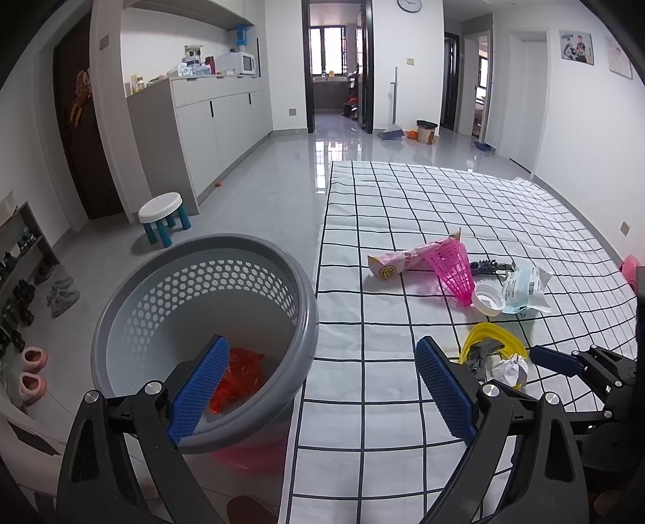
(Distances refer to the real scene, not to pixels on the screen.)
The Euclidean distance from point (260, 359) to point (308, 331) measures 23.0 centimetres.
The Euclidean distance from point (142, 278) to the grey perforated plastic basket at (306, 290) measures 23.4 centimetres.
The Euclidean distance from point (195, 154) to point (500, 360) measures 159.2 centimetres.
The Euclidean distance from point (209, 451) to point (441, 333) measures 22.7 centimetres.
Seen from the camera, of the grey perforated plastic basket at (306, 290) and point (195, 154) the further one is point (195, 154).
